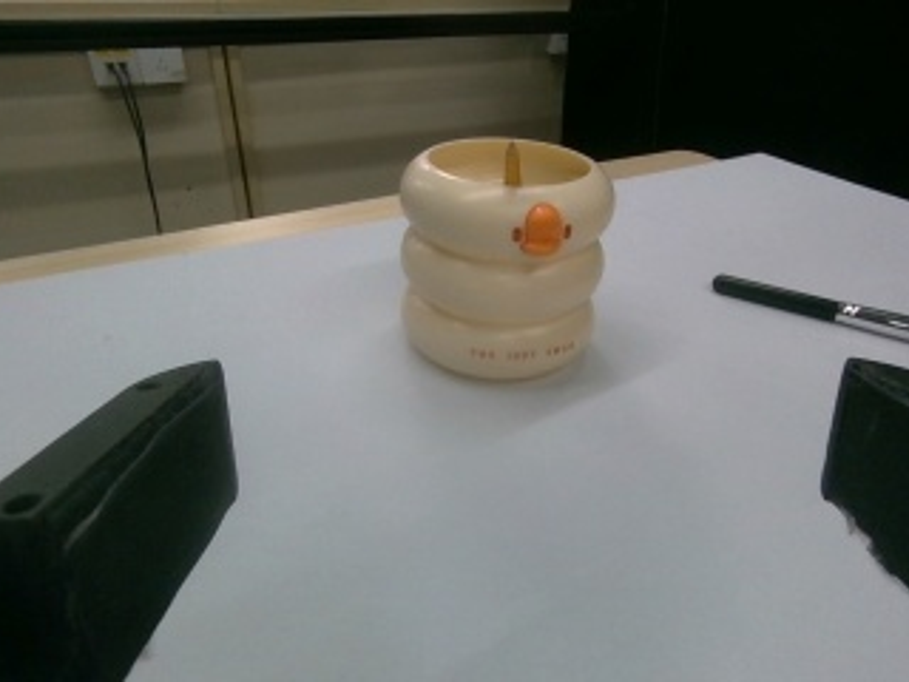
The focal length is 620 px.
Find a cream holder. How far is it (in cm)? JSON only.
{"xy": [504, 200], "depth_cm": 25.8}
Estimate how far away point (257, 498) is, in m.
0.240
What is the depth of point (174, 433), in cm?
7.5
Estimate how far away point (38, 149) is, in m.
1.203
